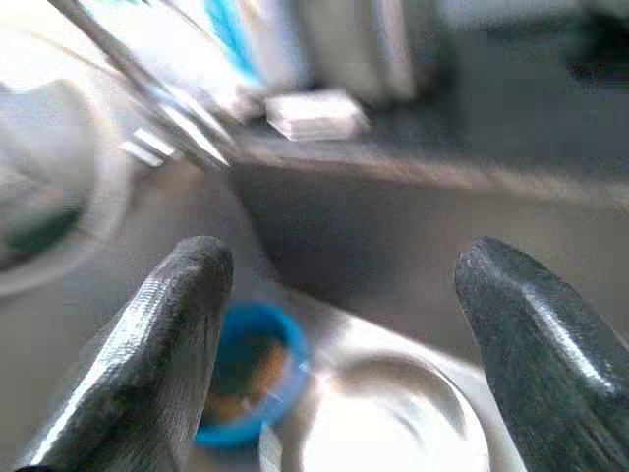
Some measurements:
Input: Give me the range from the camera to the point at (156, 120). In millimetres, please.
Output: 234 millimetres
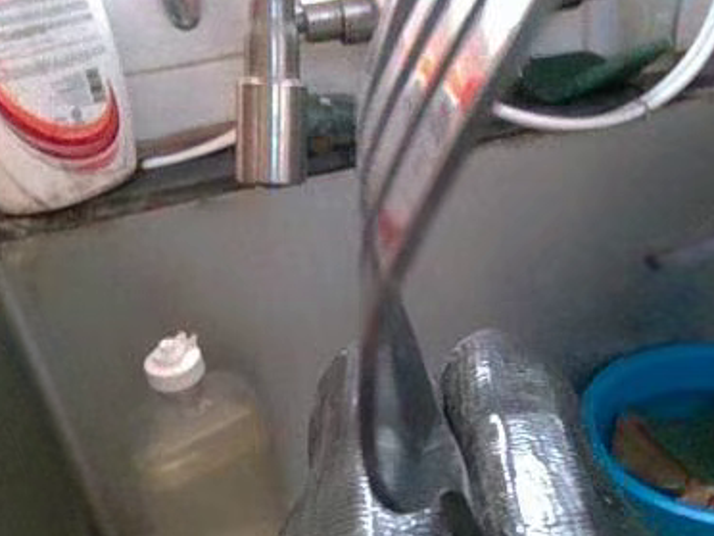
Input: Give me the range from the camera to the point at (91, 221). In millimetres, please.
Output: 390 millimetres
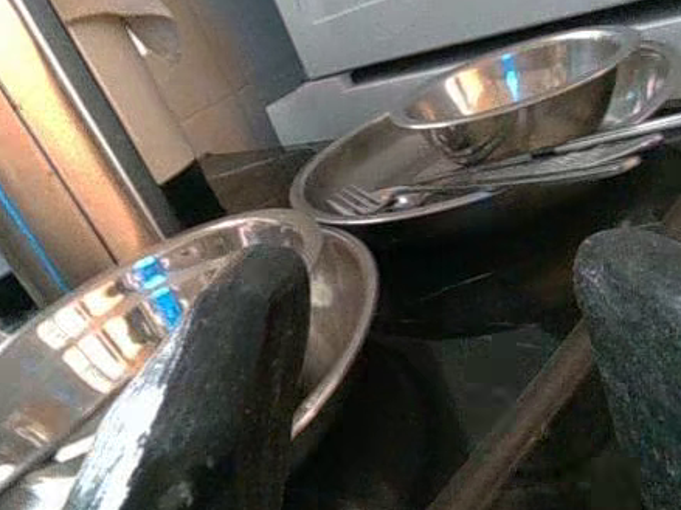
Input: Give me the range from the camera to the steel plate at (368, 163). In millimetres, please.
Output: 366 millimetres
